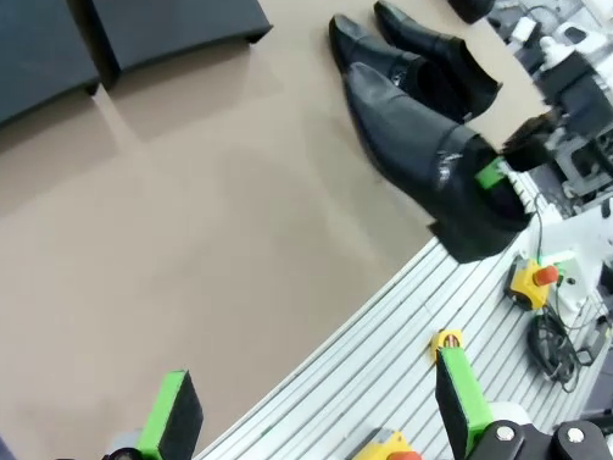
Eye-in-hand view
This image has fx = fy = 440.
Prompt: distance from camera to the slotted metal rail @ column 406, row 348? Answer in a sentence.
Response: It's roughly 700 millimeters from the lens.

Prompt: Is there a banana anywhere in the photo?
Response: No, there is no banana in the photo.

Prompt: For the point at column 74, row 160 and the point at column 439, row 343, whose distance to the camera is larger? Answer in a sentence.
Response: The point at column 439, row 343 lies farther out.

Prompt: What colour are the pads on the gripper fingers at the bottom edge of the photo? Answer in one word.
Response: Green

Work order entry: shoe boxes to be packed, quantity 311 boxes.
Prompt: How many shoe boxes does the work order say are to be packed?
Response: The work order says 311 boxes are to be packed.

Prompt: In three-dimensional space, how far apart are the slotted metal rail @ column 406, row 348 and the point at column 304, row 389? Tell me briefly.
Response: About 197 millimeters apart.

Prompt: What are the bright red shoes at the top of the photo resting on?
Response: The shoes are black rather than red, and they rest on a tan surface.

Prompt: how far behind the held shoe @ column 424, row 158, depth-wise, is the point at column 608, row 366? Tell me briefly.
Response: Close to 1702 millimeters.

